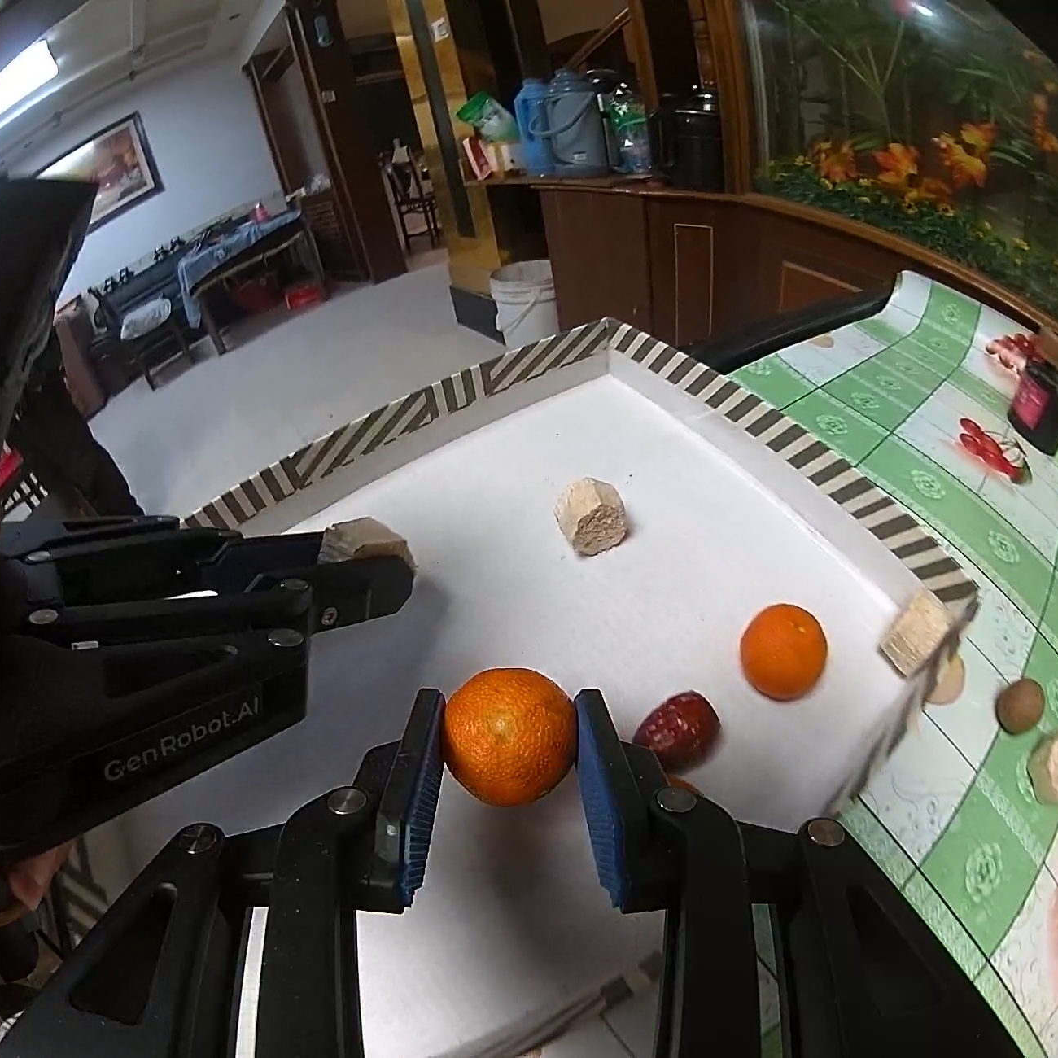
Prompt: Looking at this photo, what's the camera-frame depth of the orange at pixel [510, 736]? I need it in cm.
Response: about 10.2 cm

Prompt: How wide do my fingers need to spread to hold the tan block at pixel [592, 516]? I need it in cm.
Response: about 2.5 cm

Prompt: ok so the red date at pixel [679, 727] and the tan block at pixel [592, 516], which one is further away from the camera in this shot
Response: the tan block

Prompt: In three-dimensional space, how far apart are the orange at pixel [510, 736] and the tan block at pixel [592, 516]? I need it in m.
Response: about 0.099 m

